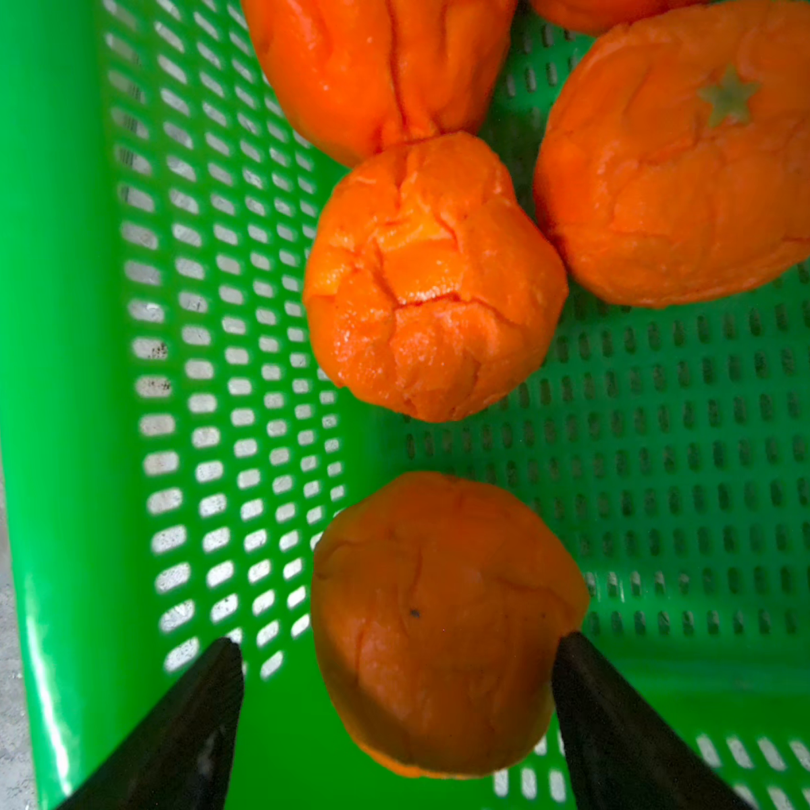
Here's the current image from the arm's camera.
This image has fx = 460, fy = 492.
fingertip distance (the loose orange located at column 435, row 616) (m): 0.014
